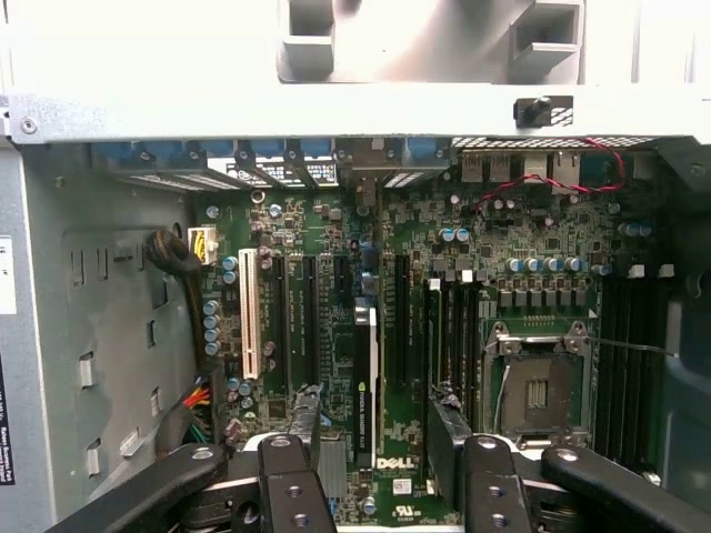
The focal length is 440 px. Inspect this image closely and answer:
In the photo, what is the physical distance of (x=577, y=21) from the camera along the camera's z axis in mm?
259

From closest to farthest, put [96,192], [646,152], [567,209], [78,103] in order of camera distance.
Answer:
[78,103], [96,192], [646,152], [567,209]

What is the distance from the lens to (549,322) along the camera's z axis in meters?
0.303

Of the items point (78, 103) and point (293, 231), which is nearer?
point (78, 103)

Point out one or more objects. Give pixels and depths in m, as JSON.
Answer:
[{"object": "processor socket", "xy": [539, 389], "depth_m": 0.307}, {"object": "green motherboard", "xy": [489, 255], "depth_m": 0.296}, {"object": "gpu", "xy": [362, 382], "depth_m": 0.233}]

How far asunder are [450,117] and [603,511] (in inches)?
4.48

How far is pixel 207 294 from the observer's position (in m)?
0.297

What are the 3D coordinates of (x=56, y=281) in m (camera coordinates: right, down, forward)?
(-0.112, 0.004, 0.162)

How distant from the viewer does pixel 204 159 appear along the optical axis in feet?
0.596

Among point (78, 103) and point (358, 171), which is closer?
point (78, 103)

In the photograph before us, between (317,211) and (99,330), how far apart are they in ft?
0.489

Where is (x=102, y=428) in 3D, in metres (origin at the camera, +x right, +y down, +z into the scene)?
(-0.111, 0.069, 0.191)

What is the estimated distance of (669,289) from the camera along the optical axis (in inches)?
11.78

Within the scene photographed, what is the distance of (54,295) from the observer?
16.1 centimetres

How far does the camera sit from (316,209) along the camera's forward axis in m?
0.292

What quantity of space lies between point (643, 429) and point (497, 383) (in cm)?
11.2

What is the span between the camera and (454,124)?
0.142m

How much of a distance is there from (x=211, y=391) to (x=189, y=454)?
0.646 feet
